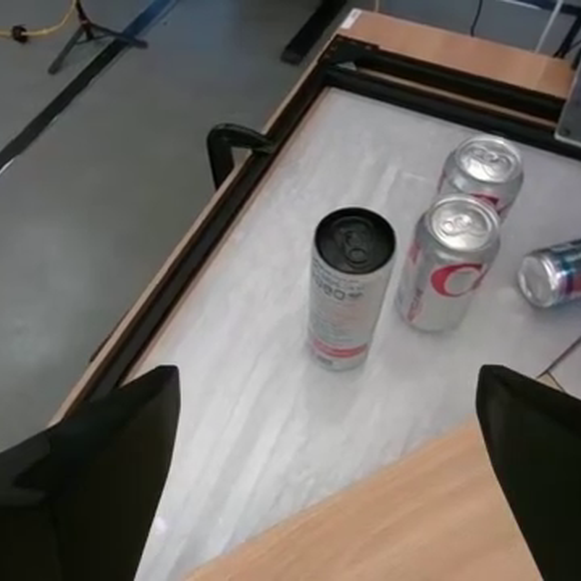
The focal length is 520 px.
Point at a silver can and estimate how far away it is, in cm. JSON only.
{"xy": [481, 175], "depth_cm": 41.5}
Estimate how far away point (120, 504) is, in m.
0.078
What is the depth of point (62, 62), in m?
2.129
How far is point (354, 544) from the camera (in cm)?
34.5
